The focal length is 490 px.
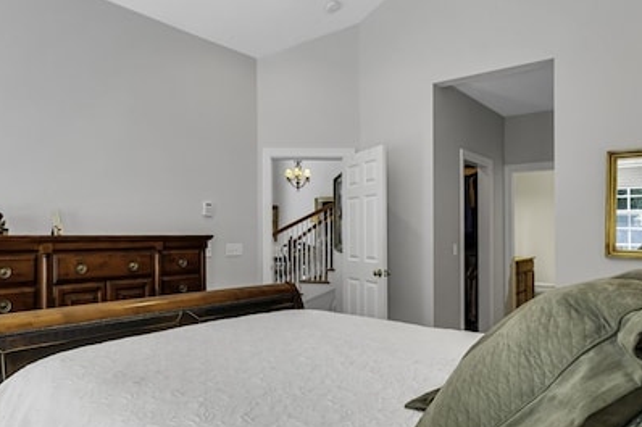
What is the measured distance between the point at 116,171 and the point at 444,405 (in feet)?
11.1

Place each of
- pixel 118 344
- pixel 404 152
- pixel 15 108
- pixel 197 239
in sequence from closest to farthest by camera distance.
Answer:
1. pixel 118 344
2. pixel 15 108
3. pixel 197 239
4. pixel 404 152

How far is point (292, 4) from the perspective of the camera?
4.18m

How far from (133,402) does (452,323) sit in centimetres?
387

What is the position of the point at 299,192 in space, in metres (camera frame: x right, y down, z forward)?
(-0.48, -0.40, 9.97)

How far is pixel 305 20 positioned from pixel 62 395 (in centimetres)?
391

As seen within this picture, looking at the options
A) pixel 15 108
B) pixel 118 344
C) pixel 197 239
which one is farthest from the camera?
pixel 197 239

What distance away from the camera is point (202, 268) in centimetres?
374

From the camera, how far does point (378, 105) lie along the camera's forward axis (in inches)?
183

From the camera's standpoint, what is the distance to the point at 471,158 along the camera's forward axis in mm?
5192

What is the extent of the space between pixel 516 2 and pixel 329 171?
19.9ft

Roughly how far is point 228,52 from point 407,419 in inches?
163

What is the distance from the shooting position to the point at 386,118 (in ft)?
15.0

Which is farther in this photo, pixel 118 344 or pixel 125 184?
pixel 125 184

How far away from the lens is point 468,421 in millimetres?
816

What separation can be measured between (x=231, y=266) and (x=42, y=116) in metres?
2.02

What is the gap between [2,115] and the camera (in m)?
3.01

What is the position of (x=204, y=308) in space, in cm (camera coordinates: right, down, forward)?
(-57, 46, 229)

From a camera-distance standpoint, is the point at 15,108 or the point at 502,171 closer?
the point at 15,108

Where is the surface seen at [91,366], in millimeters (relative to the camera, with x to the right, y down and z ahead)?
(-692, 461, 1382)

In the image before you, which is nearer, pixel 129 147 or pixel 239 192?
pixel 129 147

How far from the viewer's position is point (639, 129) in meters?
3.36

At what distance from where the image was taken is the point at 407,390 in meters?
1.32
